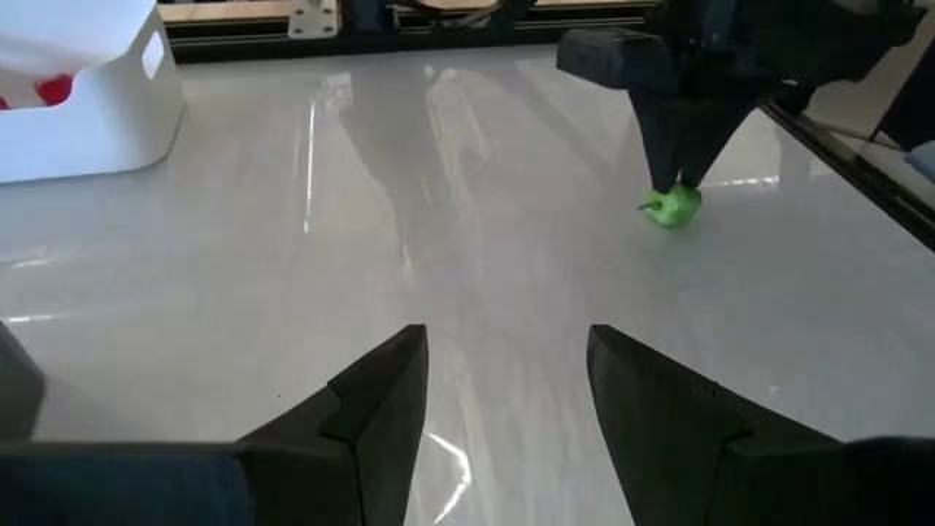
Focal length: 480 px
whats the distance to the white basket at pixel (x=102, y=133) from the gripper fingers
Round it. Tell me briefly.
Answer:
The gap is 35 cm.
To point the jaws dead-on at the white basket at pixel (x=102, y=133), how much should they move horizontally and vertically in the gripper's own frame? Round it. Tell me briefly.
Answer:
Move 26 cm left and 3 cm up.
